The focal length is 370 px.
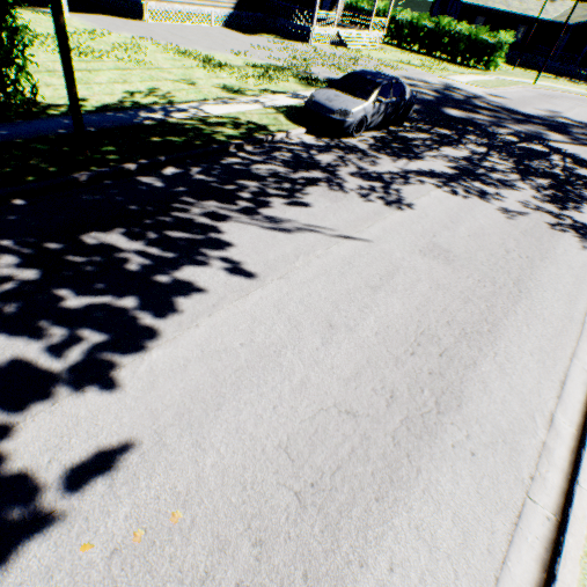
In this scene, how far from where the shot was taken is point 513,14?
39.2 meters

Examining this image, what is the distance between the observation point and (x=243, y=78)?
15192 mm

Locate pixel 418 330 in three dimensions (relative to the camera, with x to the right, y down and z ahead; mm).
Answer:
(1873, 534, 5636)

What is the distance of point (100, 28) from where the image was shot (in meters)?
18.1

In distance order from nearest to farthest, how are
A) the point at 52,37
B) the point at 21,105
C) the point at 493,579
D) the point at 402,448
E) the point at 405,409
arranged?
1. the point at 493,579
2. the point at 402,448
3. the point at 405,409
4. the point at 21,105
5. the point at 52,37

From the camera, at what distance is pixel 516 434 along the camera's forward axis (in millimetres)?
4619

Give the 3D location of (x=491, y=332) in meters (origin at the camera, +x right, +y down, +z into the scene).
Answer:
(3.09, 0.59, 5.89)

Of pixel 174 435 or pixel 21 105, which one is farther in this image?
pixel 21 105

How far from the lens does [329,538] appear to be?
137 inches

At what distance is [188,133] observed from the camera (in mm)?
9483

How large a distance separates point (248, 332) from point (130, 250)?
8.09 ft

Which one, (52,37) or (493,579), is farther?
(52,37)

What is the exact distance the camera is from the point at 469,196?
977 centimetres

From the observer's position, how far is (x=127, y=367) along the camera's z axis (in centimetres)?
434

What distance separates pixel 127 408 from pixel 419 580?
3.15m

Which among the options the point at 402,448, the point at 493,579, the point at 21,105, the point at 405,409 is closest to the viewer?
the point at 493,579

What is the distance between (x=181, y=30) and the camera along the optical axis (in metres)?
21.5

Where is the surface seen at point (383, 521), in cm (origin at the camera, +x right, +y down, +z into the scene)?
(85, 213, 366)

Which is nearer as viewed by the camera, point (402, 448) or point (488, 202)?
point (402, 448)

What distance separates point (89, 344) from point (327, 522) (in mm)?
3252

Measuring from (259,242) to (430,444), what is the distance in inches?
160

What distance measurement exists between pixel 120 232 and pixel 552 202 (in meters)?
11.3

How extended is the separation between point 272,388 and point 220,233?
3.24m
